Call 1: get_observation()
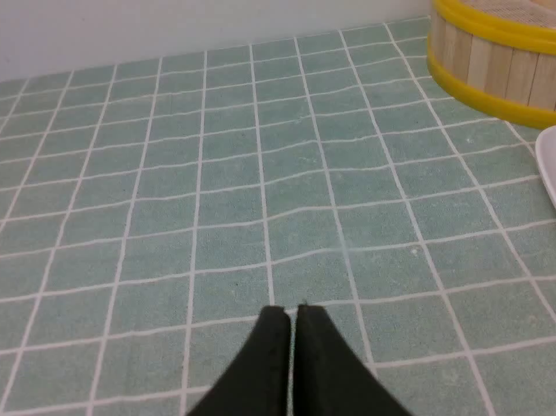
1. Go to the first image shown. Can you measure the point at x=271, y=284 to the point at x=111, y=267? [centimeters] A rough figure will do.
11
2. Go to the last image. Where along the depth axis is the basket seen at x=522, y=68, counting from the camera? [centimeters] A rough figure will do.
37
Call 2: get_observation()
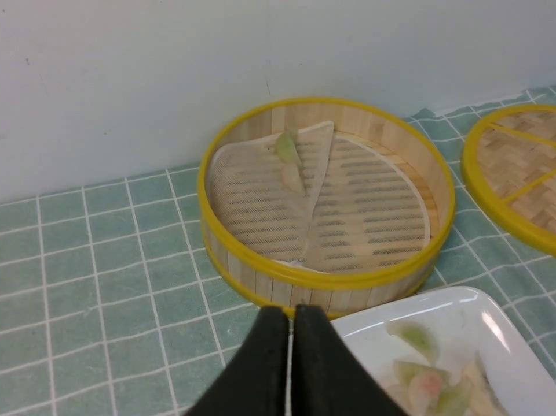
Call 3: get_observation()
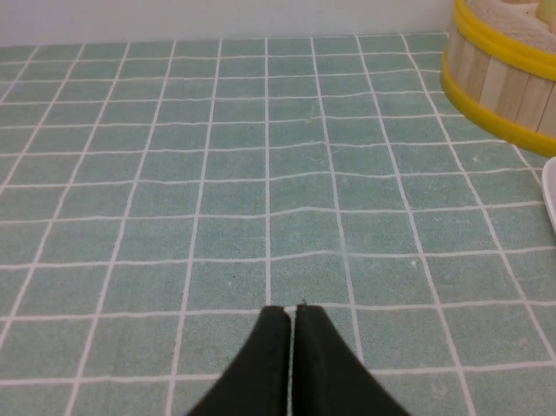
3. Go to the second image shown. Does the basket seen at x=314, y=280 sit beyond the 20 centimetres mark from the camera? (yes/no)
yes
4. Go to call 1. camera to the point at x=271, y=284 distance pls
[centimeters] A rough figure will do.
30
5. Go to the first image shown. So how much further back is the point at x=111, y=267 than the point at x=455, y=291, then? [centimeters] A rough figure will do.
5
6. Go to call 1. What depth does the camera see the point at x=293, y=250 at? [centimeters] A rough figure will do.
32
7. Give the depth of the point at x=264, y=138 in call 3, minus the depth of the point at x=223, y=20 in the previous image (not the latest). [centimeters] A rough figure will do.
-9
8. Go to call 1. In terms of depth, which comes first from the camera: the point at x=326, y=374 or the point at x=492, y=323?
point at x=326, y=374
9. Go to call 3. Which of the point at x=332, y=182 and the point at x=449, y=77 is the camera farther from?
point at x=449, y=77
